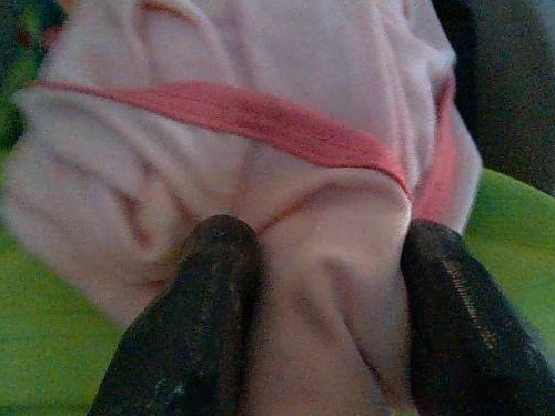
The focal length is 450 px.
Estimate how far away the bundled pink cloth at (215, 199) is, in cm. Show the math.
Real size ≈ 11.7 cm
Opposite edges: (1, 199), (472, 199)
Size in the image = 472 - 1 = 471 px
Distance from the camera = focal length * real size / size in the image = 450 * 11.7 / 471 = 11.2 cm
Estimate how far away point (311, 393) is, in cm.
8.1
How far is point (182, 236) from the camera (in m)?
0.102
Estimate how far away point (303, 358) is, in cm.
8.2
